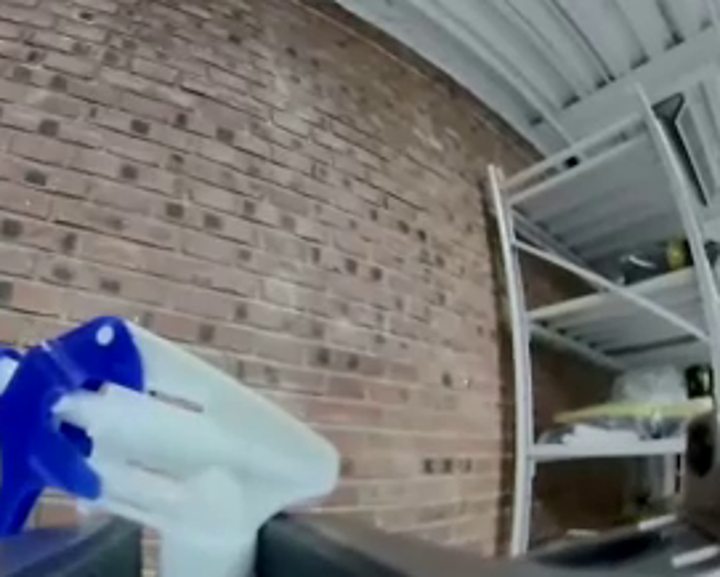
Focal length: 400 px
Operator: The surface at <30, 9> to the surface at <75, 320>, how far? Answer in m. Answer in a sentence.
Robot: The Euclidean distance from the surface at <30, 9> to the surface at <75, 320> measures 0.728 meters.
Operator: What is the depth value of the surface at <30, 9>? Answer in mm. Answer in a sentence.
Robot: The z-distance from the camera to the surface at <30, 9> is 577 millimeters.
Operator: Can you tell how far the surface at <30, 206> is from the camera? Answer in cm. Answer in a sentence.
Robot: The distance from the camera to the surface at <30, 206> is 50.6 centimeters.
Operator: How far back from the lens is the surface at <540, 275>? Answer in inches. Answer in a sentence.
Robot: The distance from the camera to the surface at <540, 275> is 71.4 inches.
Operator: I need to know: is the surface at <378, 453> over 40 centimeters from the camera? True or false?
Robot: True.
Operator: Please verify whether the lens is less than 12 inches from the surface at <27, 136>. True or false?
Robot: False.
